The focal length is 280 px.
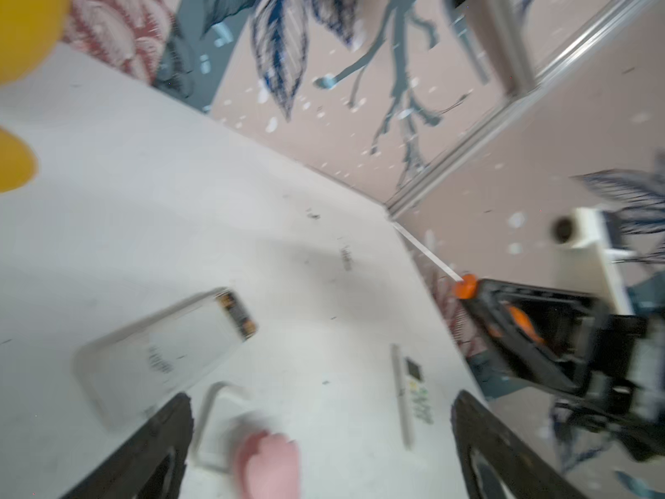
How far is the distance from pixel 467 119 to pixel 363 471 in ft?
2.36

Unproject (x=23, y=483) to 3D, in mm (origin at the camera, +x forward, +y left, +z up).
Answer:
(142, 162, -114)

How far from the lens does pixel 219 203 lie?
13.94 inches

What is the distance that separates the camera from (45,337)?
17.6 cm

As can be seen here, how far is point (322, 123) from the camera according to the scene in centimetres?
57.9

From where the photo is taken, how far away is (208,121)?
0.44 metres

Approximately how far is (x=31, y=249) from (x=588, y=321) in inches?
15.67

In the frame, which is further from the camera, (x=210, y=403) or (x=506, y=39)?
(x=506, y=39)

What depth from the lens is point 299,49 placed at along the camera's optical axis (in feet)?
1.50

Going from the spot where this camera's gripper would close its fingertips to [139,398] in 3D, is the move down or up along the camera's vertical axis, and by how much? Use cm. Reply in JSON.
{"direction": "down", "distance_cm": 4.4}

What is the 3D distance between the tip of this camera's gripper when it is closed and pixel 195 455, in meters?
0.17

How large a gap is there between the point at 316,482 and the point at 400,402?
0.578 feet

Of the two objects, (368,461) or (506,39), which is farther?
(506,39)

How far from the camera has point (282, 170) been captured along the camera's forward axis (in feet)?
1.69

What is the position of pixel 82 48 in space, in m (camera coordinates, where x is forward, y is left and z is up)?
(0.350, 0.332, 0.249)

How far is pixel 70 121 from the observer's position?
26.7 centimetres

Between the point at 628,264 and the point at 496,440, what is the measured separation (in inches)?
25.63

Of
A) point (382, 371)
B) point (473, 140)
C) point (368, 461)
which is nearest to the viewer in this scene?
point (368, 461)

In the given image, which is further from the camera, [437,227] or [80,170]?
[437,227]

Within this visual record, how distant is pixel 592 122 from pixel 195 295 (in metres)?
0.78

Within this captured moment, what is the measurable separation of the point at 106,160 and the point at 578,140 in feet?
2.65

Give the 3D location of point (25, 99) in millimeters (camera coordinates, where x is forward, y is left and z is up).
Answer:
(247, 289, 132)

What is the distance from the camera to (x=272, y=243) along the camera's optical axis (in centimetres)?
38.7

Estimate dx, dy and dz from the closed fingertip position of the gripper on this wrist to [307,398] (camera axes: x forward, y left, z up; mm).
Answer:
(198, 21, -95)

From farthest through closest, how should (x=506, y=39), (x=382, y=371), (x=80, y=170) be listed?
(x=506, y=39), (x=382, y=371), (x=80, y=170)

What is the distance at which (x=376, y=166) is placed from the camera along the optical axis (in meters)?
0.73

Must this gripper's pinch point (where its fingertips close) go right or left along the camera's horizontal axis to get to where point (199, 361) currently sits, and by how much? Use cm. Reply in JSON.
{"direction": "left", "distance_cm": 10.1}
